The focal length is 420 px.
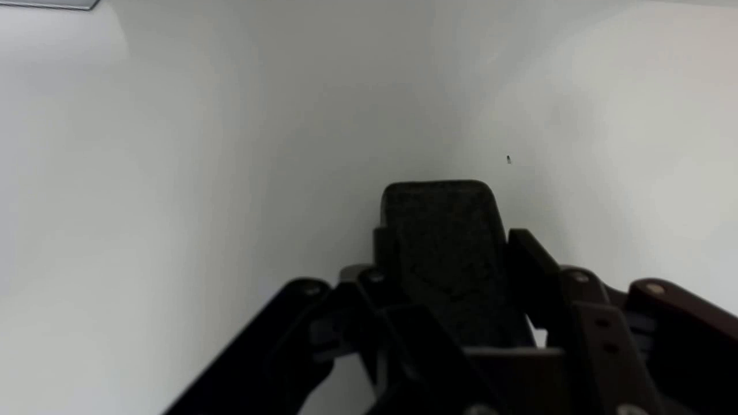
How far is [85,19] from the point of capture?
31.6 centimetres

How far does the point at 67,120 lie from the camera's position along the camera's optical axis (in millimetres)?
270

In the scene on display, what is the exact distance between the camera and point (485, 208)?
175 millimetres

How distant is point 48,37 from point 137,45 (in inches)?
2.36

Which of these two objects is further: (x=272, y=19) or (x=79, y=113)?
(x=272, y=19)

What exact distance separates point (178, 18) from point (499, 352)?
345 millimetres

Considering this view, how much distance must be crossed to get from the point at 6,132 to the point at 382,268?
268 mm

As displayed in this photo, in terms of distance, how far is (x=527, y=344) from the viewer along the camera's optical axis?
0.471 feet

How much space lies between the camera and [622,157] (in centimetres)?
25.2

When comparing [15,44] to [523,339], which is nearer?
[523,339]

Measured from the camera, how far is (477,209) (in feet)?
0.571

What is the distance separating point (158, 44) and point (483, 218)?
0.271 m

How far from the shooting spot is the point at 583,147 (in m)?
0.255

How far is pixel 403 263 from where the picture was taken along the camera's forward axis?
160 millimetres

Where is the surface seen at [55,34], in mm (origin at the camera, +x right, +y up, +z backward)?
(-225, 125, -302)

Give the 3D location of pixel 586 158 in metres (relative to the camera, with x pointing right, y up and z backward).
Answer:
(0.127, 0.030, -0.251)

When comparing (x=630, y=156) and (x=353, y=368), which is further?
(x=630, y=156)

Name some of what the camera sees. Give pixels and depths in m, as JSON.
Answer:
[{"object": "black eraser", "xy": [447, 216], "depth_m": 0.172}]
